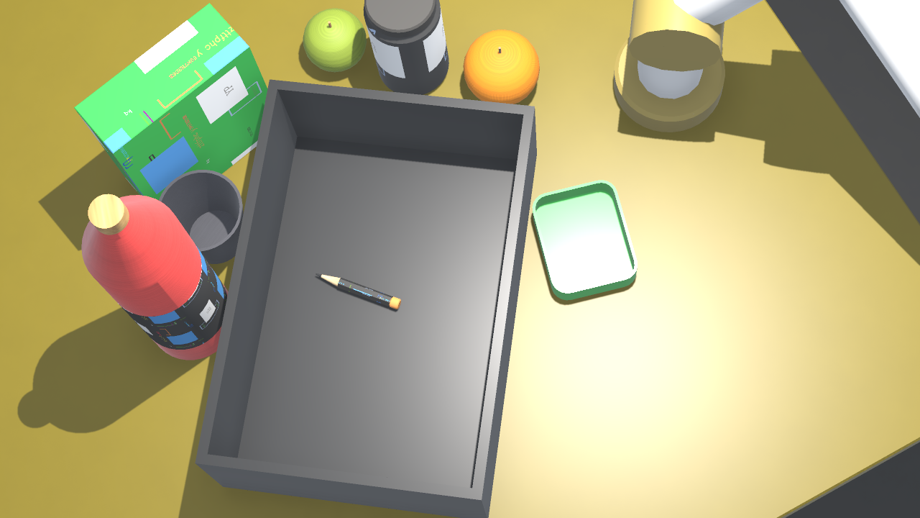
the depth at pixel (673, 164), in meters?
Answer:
around 1.58 m
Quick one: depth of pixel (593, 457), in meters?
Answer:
around 1.49 m
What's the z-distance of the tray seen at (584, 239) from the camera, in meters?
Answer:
around 1.55 m
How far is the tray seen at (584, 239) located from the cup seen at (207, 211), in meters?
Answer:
around 0.39 m
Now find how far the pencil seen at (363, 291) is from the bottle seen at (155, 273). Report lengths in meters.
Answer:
around 0.28 m
